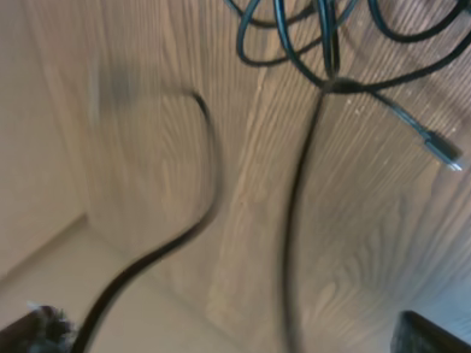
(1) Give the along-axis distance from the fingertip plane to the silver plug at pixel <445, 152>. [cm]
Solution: 21.0
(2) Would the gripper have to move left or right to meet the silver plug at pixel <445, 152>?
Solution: right
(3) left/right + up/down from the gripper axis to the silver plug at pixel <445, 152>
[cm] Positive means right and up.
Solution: 15.9, -2.9
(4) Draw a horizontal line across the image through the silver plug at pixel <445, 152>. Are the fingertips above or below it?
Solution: below
